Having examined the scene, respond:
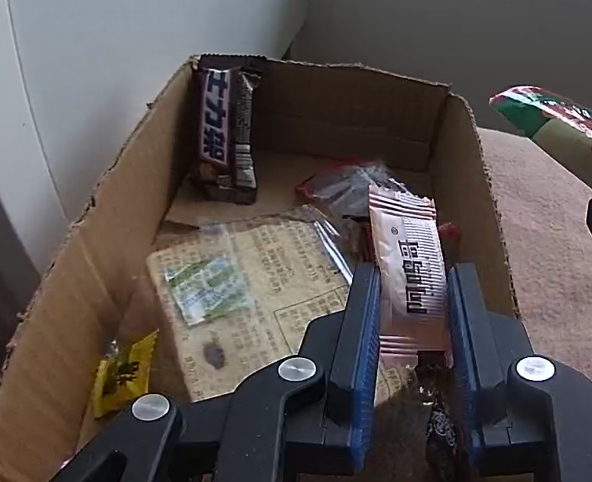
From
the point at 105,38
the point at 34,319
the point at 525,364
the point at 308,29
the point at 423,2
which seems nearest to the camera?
the point at 525,364

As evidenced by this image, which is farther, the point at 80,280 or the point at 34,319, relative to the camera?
the point at 80,280

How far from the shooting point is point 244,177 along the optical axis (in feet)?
0.89

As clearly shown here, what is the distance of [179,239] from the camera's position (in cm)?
25.8

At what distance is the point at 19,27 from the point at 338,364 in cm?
18.6

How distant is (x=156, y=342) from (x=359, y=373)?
12.0 cm

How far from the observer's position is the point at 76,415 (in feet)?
0.59

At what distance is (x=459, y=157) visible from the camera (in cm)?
24.9

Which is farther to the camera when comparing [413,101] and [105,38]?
[413,101]

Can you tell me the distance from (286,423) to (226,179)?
208 millimetres

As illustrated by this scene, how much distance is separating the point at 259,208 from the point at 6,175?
0.467 ft

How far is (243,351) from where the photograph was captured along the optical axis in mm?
174

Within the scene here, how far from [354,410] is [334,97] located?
23.6 centimetres

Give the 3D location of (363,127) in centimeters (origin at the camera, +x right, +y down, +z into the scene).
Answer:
(4.2, -7.1, 29.3)

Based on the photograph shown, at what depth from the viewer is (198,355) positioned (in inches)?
6.88

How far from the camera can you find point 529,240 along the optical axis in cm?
27.0

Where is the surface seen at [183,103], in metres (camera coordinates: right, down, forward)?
(-0.068, -0.077, 0.270)

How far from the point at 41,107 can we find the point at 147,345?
0.393 ft

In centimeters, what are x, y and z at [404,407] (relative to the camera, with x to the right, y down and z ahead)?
(3.7, 6.2, 16.8)

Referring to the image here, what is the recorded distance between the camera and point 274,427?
0.07 meters

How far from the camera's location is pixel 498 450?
0.221 feet

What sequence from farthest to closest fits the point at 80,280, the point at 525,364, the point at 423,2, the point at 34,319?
1. the point at 423,2
2. the point at 80,280
3. the point at 34,319
4. the point at 525,364

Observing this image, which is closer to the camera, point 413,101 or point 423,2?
point 413,101
